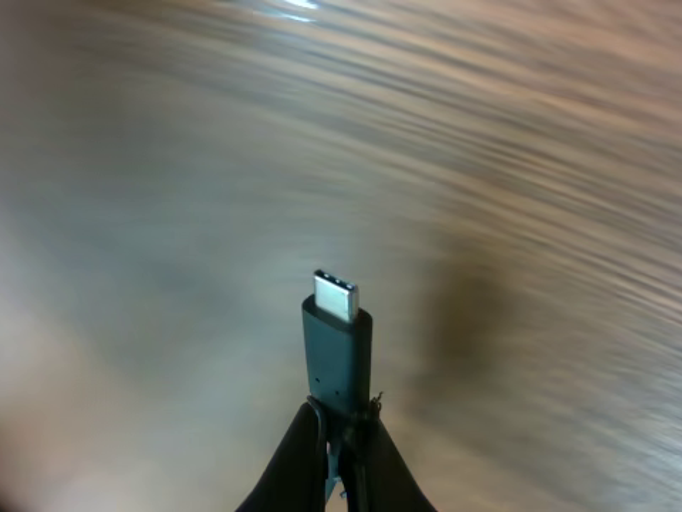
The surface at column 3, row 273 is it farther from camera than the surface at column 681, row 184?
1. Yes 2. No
1.
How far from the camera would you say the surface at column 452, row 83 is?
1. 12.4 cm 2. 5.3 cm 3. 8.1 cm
3.
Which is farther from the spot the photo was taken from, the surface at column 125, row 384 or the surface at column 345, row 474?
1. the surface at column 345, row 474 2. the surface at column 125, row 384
2.
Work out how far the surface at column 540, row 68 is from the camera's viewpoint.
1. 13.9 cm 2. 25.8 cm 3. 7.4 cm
3.
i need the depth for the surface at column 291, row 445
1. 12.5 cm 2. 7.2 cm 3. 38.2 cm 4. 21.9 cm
2.
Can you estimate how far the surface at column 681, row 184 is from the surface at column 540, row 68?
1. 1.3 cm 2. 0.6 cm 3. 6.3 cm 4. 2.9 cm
4.
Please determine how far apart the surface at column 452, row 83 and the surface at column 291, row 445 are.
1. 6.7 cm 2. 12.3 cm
1.
